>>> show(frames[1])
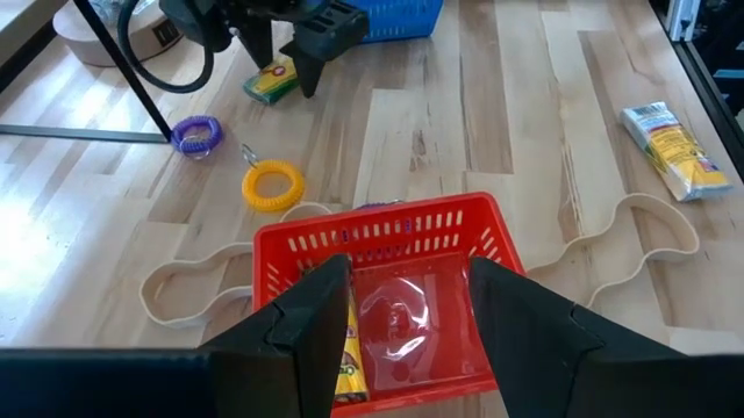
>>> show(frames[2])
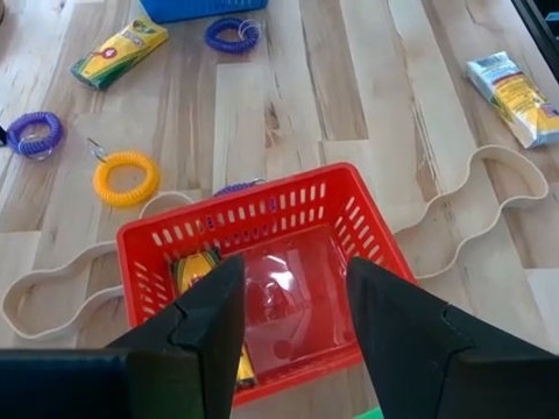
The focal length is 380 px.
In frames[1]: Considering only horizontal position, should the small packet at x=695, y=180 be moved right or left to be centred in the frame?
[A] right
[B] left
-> [B] left
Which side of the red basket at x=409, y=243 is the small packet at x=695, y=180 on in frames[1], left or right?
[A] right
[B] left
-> [A] right
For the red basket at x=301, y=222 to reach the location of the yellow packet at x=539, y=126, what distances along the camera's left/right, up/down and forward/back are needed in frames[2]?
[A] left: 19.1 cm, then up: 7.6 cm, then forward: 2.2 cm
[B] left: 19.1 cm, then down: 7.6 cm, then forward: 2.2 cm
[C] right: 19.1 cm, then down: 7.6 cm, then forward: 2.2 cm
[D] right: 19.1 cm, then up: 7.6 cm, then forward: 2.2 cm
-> [D] right: 19.1 cm, then up: 7.6 cm, then forward: 2.2 cm
